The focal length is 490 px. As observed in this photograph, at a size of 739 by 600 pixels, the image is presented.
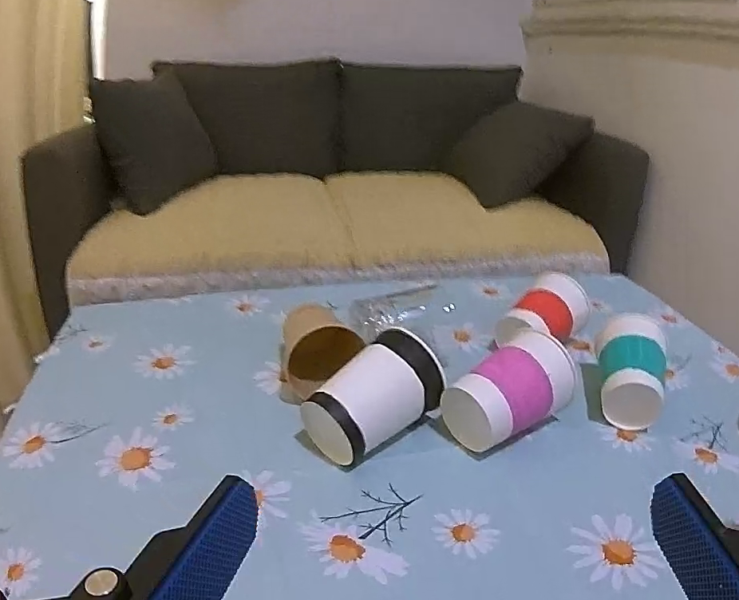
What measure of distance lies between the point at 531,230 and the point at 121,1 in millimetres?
1412

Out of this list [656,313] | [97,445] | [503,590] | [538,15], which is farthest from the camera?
[538,15]

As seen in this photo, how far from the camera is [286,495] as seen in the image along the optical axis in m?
0.309

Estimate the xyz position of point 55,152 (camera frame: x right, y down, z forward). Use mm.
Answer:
(-601, -283, 761)

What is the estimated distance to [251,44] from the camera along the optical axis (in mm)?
1332

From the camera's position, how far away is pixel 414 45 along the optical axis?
1.411 metres

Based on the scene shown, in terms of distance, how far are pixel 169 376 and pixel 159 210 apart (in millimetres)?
662

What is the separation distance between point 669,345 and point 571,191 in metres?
0.700

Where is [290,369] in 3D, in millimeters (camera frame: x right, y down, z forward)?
(-66, 56, 405)

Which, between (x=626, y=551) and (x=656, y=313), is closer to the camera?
(x=626, y=551)

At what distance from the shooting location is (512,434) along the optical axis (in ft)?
1.111

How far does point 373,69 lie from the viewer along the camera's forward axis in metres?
1.312

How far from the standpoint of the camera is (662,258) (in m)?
0.948

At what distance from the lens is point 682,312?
0.893m

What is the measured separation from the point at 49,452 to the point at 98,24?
5.176 feet

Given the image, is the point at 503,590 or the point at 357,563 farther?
the point at 357,563

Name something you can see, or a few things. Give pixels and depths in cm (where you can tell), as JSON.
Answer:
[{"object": "pink-sleeved cup", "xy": [508, 389], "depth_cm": 33.1}, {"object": "red-sleeved cup", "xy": [547, 307], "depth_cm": 45.3}, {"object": "daisy tablecloth", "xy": [152, 527]}, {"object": "dark sofa", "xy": [336, 183], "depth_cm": 122.5}, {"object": "brown cup", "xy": [316, 353], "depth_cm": 41.1}, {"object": "teal-sleeved cup", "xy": [630, 369], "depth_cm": 35.6}]

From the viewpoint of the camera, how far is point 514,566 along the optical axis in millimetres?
253
